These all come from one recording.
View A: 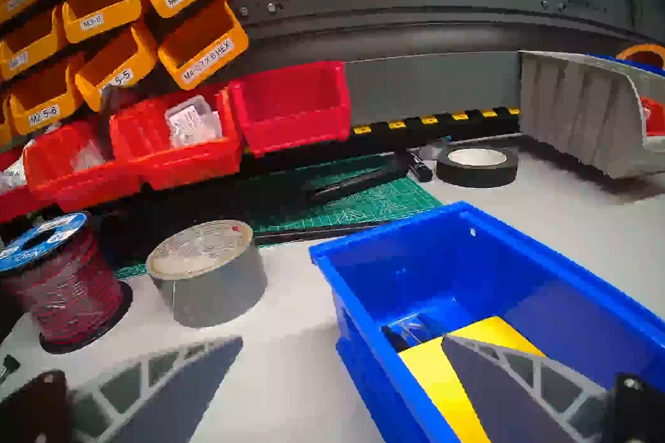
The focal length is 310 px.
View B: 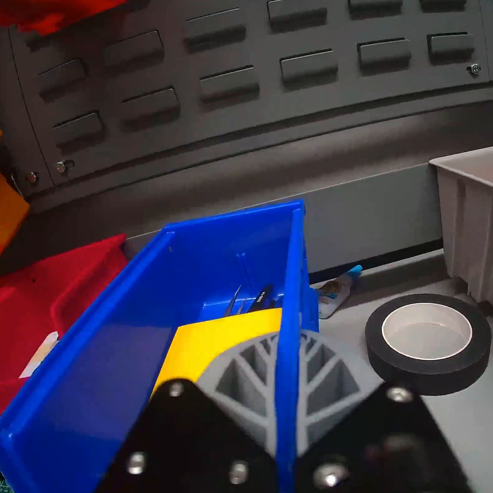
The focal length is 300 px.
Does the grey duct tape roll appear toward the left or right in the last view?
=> right
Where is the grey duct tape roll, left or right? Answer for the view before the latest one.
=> left
